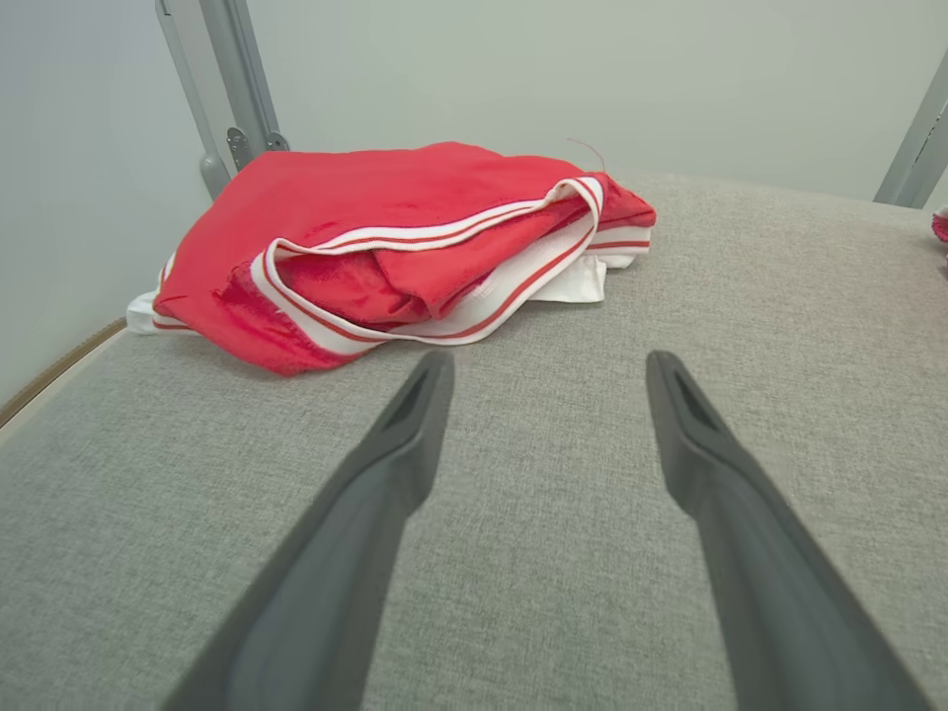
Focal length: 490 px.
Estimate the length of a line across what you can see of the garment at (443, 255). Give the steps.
Physical span ≈ 25.6 cm
Opposite edges: (163, 269), (648, 245)
Span in the image = √((648 − 163)² + (269 − 245)²) = 486 px
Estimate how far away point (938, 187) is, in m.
0.684
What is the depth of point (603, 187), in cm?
24.1
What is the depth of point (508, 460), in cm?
19.8
